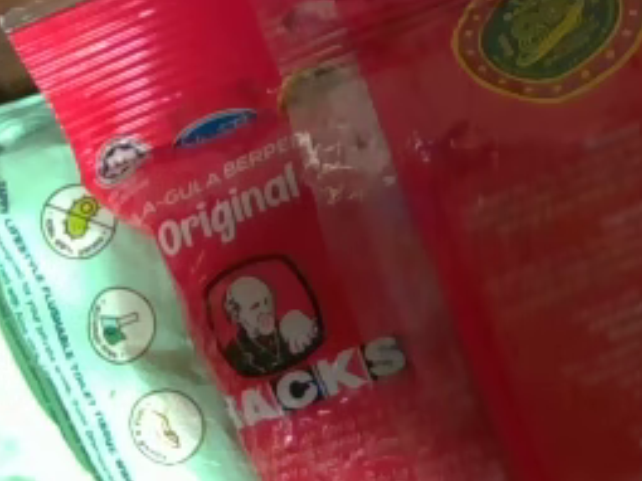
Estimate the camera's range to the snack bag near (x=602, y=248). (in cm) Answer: 11.4
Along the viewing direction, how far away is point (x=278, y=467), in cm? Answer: 12.3
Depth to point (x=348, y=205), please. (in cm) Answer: 12.0
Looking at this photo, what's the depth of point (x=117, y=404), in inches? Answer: 5.5
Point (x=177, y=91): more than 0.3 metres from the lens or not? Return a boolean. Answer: False
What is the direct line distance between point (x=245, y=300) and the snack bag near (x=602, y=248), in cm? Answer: 5.3
